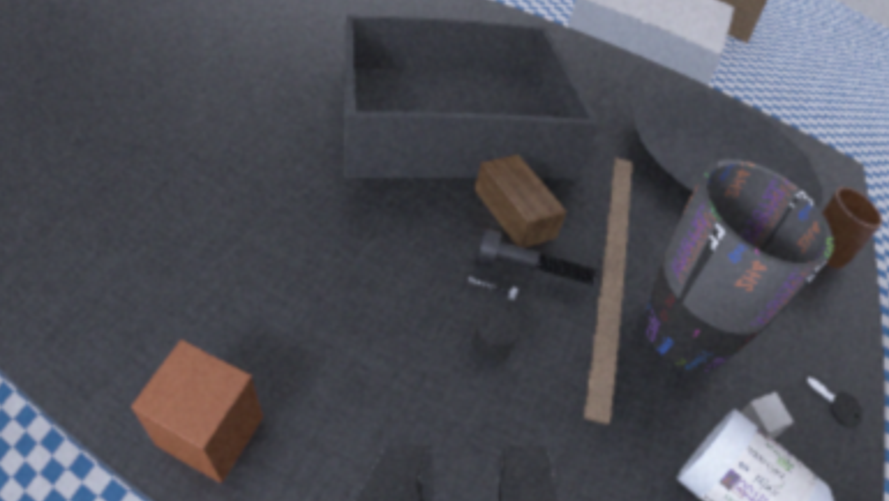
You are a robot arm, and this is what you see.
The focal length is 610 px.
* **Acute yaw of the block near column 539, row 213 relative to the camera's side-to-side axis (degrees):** 63°
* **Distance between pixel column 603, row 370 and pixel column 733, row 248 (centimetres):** 10.7 centimeters
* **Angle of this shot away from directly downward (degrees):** 43°
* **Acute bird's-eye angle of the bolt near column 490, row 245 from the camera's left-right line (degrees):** 14°
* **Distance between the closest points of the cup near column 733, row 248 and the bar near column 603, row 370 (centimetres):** 1.6 centimeters
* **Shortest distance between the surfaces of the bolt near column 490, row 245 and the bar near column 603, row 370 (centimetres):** 0.8 centimeters
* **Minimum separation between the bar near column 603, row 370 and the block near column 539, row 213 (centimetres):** 3.5 centimeters
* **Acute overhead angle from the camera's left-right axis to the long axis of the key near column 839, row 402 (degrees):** 23°
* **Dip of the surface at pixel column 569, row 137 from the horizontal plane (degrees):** 90°
